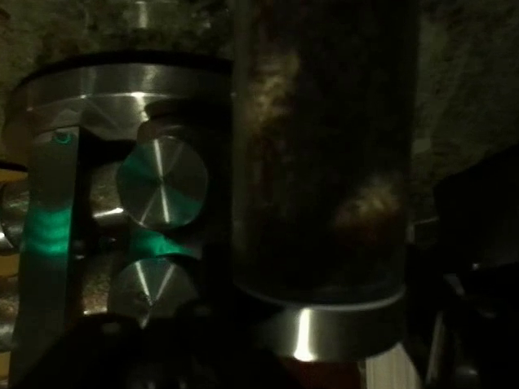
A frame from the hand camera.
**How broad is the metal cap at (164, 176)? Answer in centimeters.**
Approximately 4.4 cm

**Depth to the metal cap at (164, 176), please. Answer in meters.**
Approximately 0.277 m

